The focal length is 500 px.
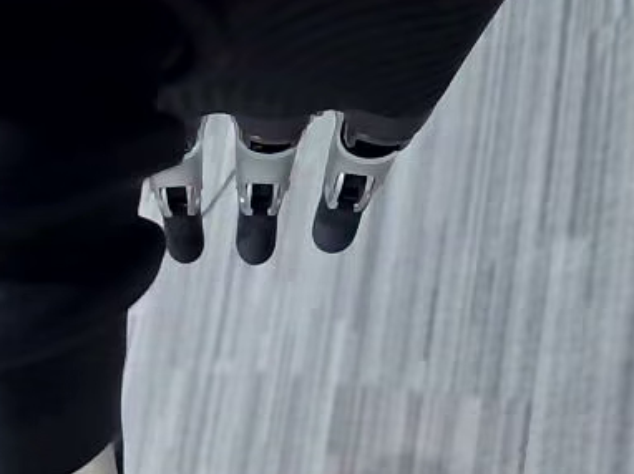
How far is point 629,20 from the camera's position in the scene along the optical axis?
700 mm

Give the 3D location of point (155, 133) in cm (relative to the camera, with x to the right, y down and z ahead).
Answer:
(-1.8, -1.1, 5.6)

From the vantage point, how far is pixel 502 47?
0.832 metres

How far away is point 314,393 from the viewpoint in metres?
0.897

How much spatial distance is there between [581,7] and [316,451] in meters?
0.758

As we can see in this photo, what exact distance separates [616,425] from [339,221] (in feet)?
1.707

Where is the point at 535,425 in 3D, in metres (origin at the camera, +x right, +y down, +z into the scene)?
(0.253, 0.222, 0.606)

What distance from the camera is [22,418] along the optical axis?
0.160ft

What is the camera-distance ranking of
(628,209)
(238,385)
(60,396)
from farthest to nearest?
(238,385) → (628,209) → (60,396)

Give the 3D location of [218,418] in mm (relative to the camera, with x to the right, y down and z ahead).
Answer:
(-227, 421, 1109)

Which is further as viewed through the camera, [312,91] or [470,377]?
[470,377]

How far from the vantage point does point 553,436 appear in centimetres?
58.8

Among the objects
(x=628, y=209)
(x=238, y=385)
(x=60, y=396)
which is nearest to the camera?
(x=60, y=396)

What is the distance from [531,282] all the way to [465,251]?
111 millimetres

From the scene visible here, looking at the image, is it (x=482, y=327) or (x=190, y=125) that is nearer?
(x=190, y=125)

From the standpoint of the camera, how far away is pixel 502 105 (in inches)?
31.47

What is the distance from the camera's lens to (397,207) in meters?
0.893

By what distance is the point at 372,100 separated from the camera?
8.3cm

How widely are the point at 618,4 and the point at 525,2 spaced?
0.463 ft

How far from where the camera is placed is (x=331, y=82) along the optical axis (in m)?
0.075

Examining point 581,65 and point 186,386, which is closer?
point 581,65

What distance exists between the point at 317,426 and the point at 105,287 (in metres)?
0.879

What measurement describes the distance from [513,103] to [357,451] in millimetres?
564
